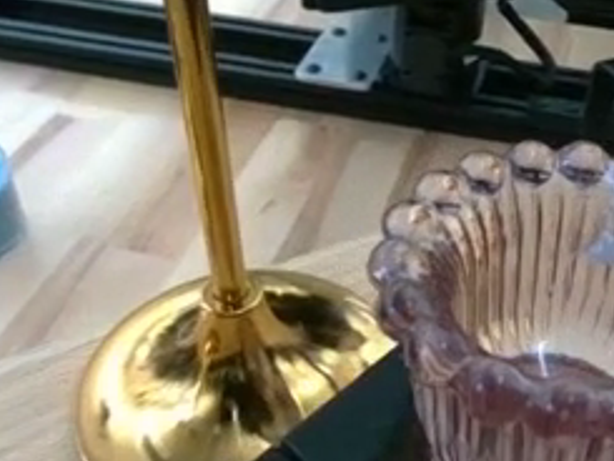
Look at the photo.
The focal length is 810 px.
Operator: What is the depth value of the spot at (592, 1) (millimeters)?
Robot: Approximately 284 mm
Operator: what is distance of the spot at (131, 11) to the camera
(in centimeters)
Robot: Approximately 59.7 cm
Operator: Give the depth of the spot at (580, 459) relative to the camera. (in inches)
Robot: Approximately 2.8 in
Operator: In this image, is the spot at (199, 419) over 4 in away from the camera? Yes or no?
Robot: Yes
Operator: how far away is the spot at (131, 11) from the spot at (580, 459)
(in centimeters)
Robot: Approximately 57.2 cm
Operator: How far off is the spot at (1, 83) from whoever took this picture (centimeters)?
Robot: Approximately 56.3 cm
